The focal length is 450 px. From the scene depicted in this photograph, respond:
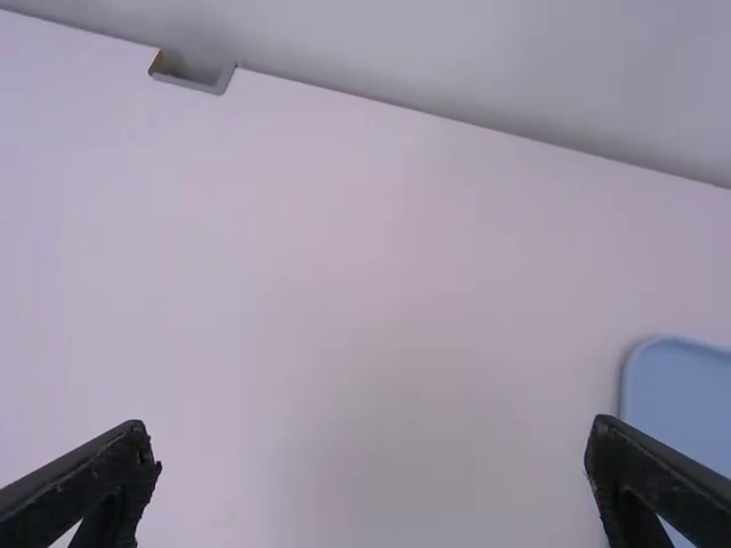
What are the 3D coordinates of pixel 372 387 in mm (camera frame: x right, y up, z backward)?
(4, -67, -278)

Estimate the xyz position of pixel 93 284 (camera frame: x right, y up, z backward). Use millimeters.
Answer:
(-178, -4, -289)

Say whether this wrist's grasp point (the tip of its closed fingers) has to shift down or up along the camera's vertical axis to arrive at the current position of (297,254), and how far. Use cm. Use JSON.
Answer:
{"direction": "up", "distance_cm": 5.2}

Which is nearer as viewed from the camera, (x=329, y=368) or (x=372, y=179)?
(x=329, y=368)

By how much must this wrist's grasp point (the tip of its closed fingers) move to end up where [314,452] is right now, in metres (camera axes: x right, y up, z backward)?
(-0.031, -0.067, -0.167)

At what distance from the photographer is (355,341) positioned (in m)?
0.29

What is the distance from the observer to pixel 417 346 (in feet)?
0.95

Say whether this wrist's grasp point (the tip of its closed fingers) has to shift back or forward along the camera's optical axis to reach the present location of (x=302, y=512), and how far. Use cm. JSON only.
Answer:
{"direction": "forward", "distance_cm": 15.6}

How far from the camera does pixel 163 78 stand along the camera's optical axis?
350mm

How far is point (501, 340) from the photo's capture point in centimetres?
29.3

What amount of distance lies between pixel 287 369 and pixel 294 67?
256mm

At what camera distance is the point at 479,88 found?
0.35 metres

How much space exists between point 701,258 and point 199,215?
36.2 centimetres

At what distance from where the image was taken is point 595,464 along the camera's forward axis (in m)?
0.09

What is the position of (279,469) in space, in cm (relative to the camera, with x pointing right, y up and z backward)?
(-5.1, -11.0, -25.8)

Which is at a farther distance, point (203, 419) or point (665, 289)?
point (665, 289)

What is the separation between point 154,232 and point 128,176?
0.05 metres

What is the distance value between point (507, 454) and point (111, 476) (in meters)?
0.24

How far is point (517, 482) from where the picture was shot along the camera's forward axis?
263 millimetres

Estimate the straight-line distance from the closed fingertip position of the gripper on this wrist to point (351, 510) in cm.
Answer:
18.5

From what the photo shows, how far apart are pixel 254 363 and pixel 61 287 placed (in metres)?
0.14

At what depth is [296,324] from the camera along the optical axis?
0.947ft

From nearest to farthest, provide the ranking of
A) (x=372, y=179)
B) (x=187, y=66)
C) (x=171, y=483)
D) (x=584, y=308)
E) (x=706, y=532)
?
(x=706, y=532) → (x=171, y=483) → (x=584, y=308) → (x=372, y=179) → (x=187, y=66)

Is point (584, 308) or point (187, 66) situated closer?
point (584, 308)

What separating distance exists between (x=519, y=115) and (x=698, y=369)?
0.23 m

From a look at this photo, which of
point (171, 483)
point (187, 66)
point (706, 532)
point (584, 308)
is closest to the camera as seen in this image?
point (706, 532)

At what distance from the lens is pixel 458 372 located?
0.28 meters
